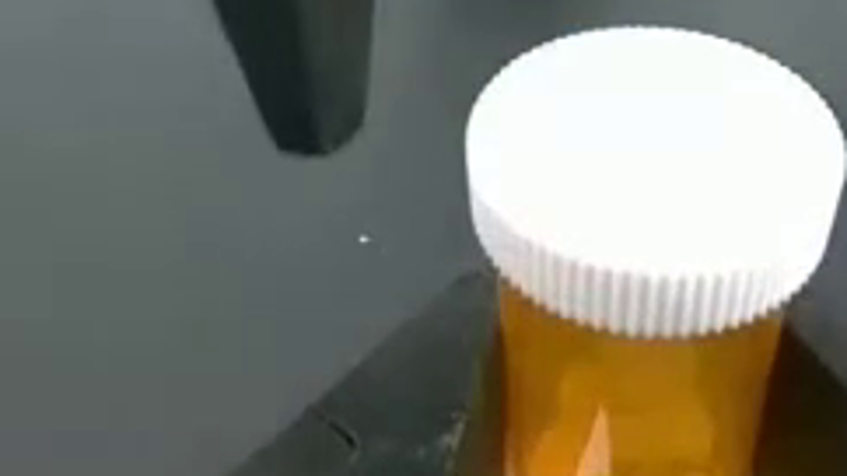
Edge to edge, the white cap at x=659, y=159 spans 26 mm.
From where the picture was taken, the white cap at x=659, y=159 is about 81 mm away.
